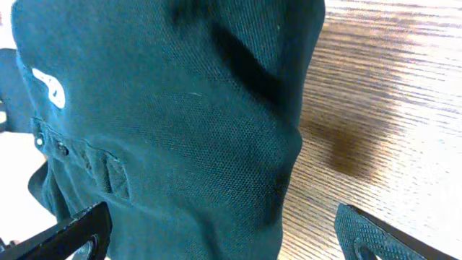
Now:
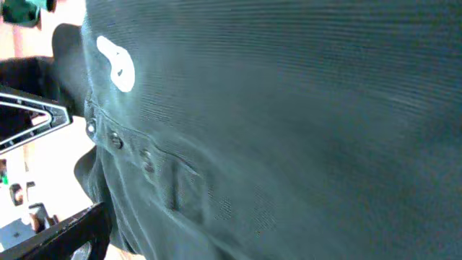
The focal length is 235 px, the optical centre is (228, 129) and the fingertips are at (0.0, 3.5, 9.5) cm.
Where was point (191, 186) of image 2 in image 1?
[117, 171]
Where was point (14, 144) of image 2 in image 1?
out of view
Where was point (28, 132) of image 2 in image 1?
out of view
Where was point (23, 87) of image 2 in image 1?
out of view
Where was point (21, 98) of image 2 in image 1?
out of view
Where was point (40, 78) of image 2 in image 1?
out of view
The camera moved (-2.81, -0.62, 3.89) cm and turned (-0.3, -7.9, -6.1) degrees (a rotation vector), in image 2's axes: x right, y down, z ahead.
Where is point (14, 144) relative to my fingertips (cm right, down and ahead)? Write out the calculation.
Match in image 1: out of view, so can't triangulate
Depth by eye ≈ 18.2 cm
Right of the camera ≈ -16.9 cm
Down from the camera ≈ 1.2 cm
Offset = (right, down, depth) - fingertips = (-16.9, 1.2, 18.2) - (0.0, 3.5, 9.5) = (-16.9, -2.3, 8.7) cm
Is that point where the fingertips would close? no
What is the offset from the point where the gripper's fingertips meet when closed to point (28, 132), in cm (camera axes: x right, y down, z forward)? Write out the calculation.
Match in image 1: out of view, so can't triangulate
Depth by eye ≈ 18.4 cm
Right of the camera ≈ -15.9 cm
Down from the camera ≈ 0.3 cm
Offset = (right, down, depth) - fingertips = (-15.9, 0.3, 18.4) - (0.0, 3.5, 9.5) = (-15.9, -3.2, 8.9) cm
Is that point where the fingertips would close? no
